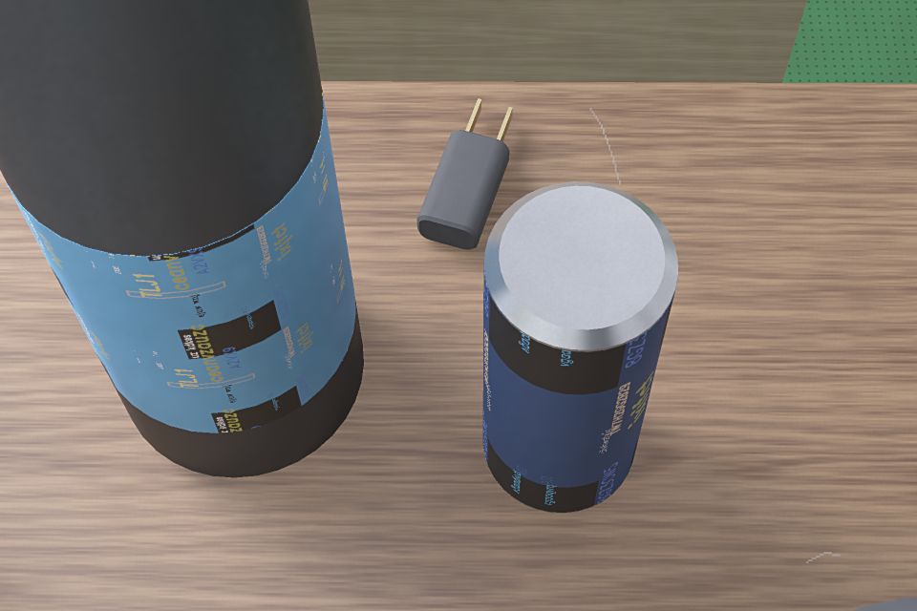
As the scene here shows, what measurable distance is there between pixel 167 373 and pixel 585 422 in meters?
0.12

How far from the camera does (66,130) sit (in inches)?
12.72

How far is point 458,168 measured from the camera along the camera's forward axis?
0.55 metres

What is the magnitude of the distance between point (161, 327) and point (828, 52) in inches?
41.58

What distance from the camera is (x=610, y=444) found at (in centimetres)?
45.1

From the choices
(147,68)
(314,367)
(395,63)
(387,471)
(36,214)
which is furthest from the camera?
(395,63)

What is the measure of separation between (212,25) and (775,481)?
0.28m

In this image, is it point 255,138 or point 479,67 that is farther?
point 479,67

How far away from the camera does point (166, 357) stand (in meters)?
0.42

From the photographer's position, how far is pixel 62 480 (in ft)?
1.67

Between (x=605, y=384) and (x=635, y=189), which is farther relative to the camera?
(x=635, y=189)

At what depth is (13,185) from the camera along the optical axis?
368mm

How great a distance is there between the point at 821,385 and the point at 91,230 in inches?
10.91

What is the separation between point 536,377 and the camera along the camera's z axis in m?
0.41

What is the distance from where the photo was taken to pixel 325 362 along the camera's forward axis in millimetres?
470

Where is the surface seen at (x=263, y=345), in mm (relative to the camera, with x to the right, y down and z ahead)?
(-58, 12, 429)

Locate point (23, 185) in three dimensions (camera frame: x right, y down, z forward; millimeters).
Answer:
(-107, -30, 359)
